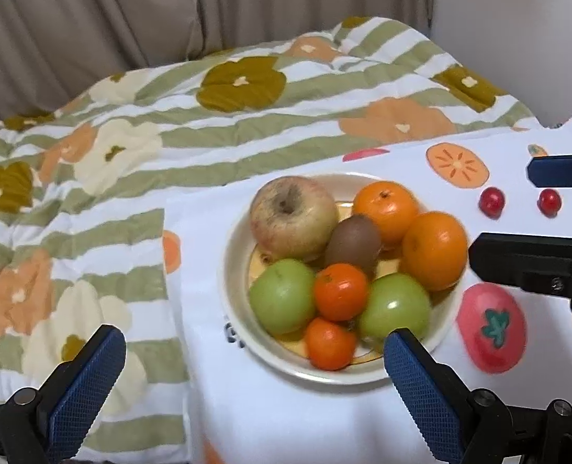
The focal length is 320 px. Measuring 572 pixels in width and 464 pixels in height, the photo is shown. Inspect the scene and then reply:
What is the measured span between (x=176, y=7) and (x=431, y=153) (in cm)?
94.7

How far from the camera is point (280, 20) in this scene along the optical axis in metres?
1.104

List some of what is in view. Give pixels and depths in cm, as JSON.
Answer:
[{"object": "plate", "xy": [228, 254], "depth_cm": 26.1}]

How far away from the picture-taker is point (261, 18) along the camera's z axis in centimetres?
107.1

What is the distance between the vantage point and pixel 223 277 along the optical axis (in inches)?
9.56

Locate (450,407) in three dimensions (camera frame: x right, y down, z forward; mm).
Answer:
(45, 46, 68)

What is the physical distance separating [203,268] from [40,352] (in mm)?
410

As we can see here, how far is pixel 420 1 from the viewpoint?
1.063 metres

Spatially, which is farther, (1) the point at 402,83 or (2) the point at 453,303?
(1) the point at 402,83

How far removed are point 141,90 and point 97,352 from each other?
1.086m

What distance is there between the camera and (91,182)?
679 millimetres

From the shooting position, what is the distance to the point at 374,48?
0.957 m

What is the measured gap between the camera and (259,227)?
245mm

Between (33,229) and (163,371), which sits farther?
(33,229)

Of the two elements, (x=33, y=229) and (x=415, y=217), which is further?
(x=33, y=229)

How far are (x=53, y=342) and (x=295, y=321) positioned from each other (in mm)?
482

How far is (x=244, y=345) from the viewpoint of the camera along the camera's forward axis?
0.240 m

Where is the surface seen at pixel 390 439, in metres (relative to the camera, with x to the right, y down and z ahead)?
(0.077, 0.145, 0.185)
